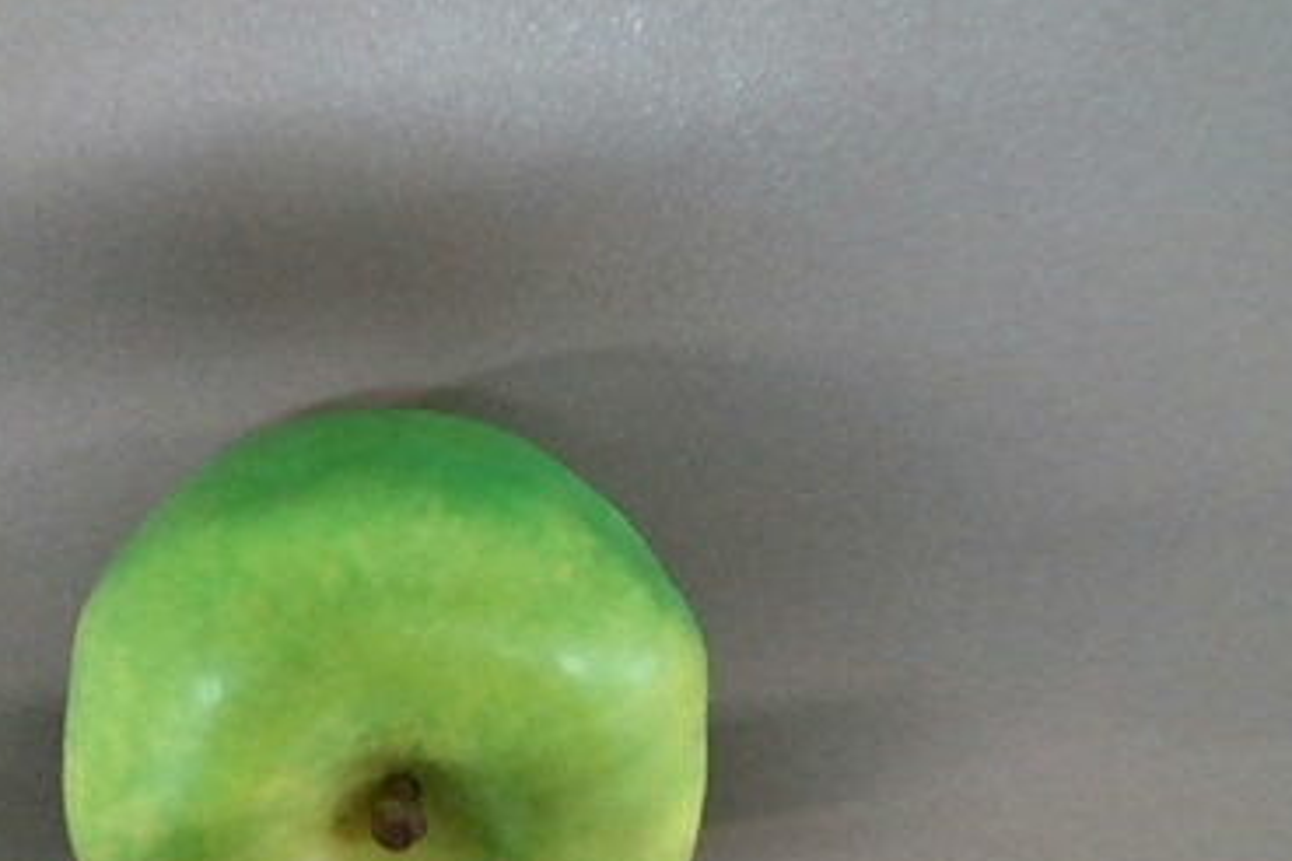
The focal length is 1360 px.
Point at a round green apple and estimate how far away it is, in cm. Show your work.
Pixel: (386, 729)
Endpoints: (68, 738), (705, 738)
Size in the image = 705 - 68 = 637 px
True size ≈ 7.6 cm
Distance = focal length × true size / size in the image = 1360 × 7.6 / 637 = 16.2 cm
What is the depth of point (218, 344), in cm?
20.5
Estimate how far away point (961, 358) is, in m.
0.207
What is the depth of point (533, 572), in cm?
15.5
